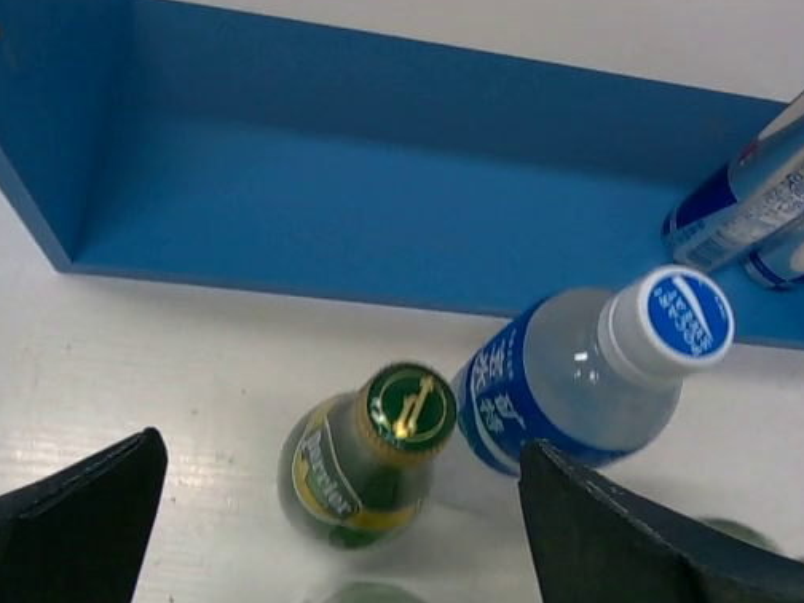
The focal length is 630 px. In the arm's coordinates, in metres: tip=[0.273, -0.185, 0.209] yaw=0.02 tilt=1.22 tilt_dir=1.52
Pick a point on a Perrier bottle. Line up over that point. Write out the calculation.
Perrier bottle: pixel (354, 465)
Spot straight below the gripper: (301, 503)
Offset right in the picture ≈ 0.013 m
Offset up in the picture ≈ 0.008 m
Picture right, in the arm's axes = (cos(yaw), sin(yaw)) = (cos(0.02), sin(0.02)) = (1.000, 0.020)
Picture up, in the arm's axes = (-sin(yaw), cos(yaw)) = (-0.020, 1.000)
Move = offset right · picture right + offset up · picture up = 0.013 · (1.000, 0.020) + 0.008 · (-0.020, 1.000) = (0.013, 0.008) m
New position = tip + move = (0.273, -0.185) + (0.013, 0.008) = (0.286, -0.177) m
Distance to move = √(0.013² + 0.008²) = 0.015 m
Lined up already (within 0.02 m)? 0.015 < 0.02, so yes
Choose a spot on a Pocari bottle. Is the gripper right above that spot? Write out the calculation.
Pocari bottle: pixel (584, 374)
Spot straight below the gripper: (301, 503)
Offset right in the picture ≈ 0.080 m
Offset up in the picture ≈ 0.033 m
Picture right, in the arm's axes = (cos(yaw), sin(yaw)) = (cos(0.02), sin(0.02)) = (1.000, 0.020)
Picture up, in the arm's axes = (-sin(yaw), cos(yaw)) = (-0.020, 1.000)
Move = offset right · picture right + offset up · picture up = 0.080 · (1.000, 0.020) + 0.033 · (-0.020, 1.000) = (0.079, 0.035) m
New position = tip + move = (0.273, -0.185) + (0.079, 0.035) = (0.352, -0.150) m
Distance to move = √(0.079² + 0.035²) = 0.086 m
Lined up (within 0.02 m)? 0.086 ≥ 0.02, so no
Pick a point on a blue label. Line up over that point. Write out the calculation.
Blue label: pixel (688, 310)
Spot straight below the gripper: (301, 503)
Offset right in the picture ≈ 0.093 m
Offset up in the picture ≈ 0.041 m
Picture right, in the arm's axes = (cos(yaw), sin(yaw)) = (cos(0.02), sin(0.02)) = (1.000, 0.020)
Picture up, in the arm's axes = (-sin(yaw), cos(yaw)) = (-0.020, 1.000)
Move = offset right · picture right + offset up · picture up = 0.093 · (1.000, 0.020) + 0.041 · (-0.020, 1.000) = (0.092, 0.043) m
New position = tip + move = (0.273, -0.185) + (0.092, 0.043) = (0.365, -0.142) m
Distance to move = √(0.092² + 0.043²) = 0.102 m
Lined up already (within 0.02 m)? 0.102 ≥ 0.02, so no
